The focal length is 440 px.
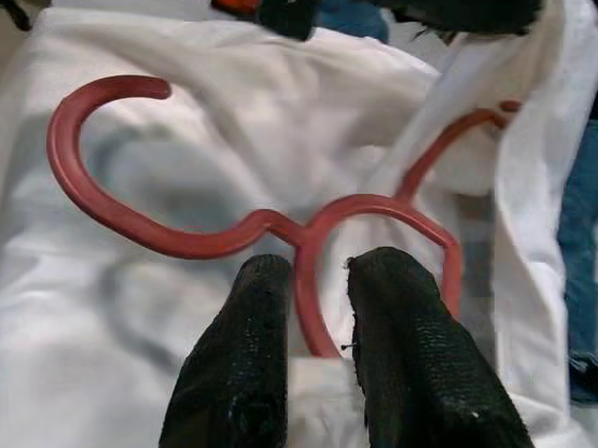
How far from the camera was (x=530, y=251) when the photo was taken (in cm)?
17.4

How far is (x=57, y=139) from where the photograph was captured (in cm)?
10.9

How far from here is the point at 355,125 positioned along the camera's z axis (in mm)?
251

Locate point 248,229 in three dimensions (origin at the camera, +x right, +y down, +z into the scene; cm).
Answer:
(-1.5, 0.2, 12.5)

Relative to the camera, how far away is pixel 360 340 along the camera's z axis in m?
0.086

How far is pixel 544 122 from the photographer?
0.167 metres

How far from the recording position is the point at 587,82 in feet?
0.550

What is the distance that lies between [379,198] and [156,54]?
146mm

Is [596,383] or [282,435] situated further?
[596,383]

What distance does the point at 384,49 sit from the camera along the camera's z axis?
0.286 m

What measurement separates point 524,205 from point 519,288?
0.033 meters

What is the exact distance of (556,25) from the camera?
14.7 cm

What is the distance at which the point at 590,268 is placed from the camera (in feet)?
1.172

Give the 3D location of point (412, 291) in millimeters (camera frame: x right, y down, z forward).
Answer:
(20, 12, 76)

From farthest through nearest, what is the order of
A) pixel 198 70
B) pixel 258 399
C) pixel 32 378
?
pixel 198 70 > pixel 32 378 > pixel 258 399

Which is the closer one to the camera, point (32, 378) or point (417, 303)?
point (417, 303)

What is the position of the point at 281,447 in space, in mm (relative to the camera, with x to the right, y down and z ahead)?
(-2, 32, 61)

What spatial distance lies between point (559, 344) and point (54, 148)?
18.7 centimetres

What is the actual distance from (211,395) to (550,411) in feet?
0.529

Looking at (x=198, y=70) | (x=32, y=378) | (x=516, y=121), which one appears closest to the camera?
(x=32, y=378)

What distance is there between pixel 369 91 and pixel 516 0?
5.07 inches

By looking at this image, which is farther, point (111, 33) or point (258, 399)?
point (111, 33)

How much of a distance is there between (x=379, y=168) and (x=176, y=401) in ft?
0.462
